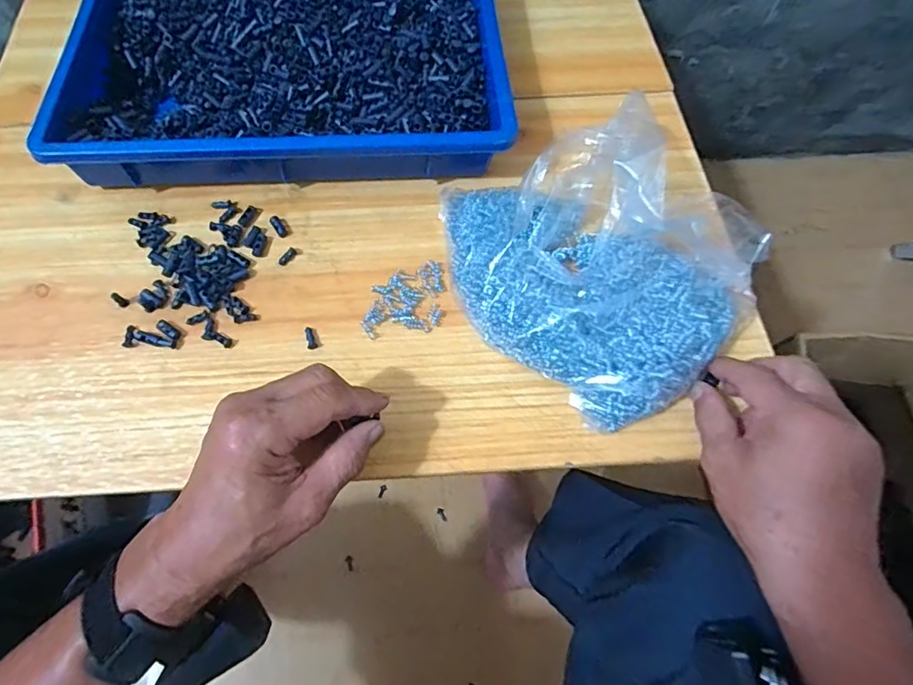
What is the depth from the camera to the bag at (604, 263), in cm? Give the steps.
Edges: (445, 190), (651, 416)
Actual size across the line of sight ≈ 21.7 cm
Apparent size = √((651 − 445)² + (416 − 190)²) = 306 px
Focal length ≈ 510 px
Distance from the camera = focal length × actual size ÷ apparent size = 510 × 21.7 ÷ 306 = 36.2 cm
